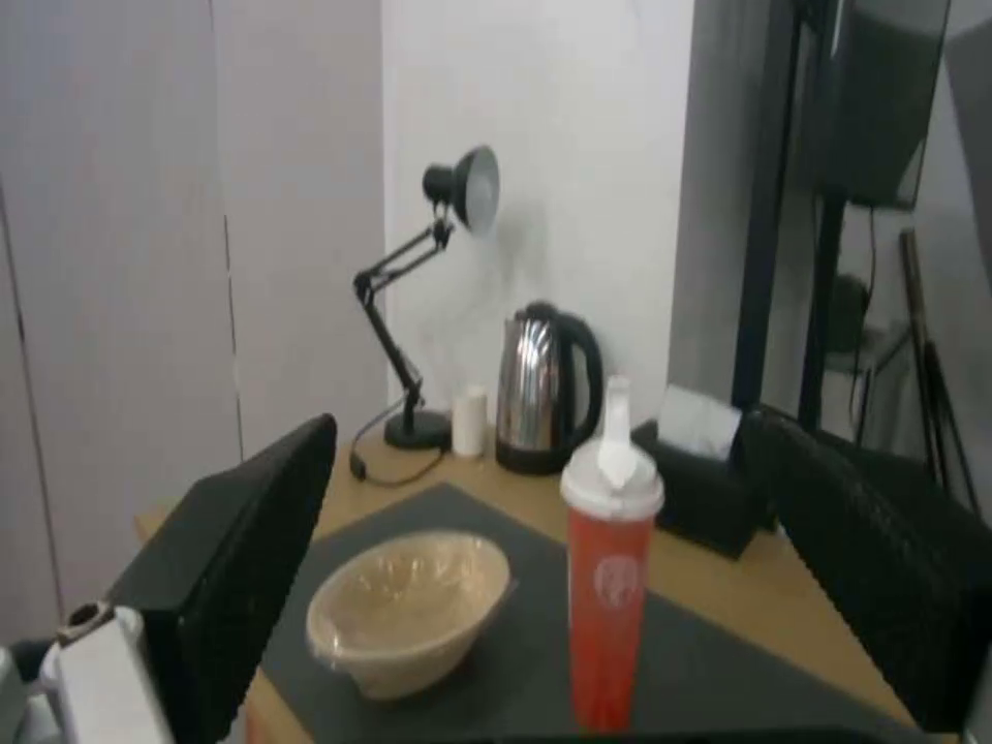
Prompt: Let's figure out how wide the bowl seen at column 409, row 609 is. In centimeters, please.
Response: Something like 15.3 cm.

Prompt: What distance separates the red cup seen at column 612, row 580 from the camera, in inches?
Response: 16.6 in or so.

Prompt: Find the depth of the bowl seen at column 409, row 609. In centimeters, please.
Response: 55.7 cm from the camera.

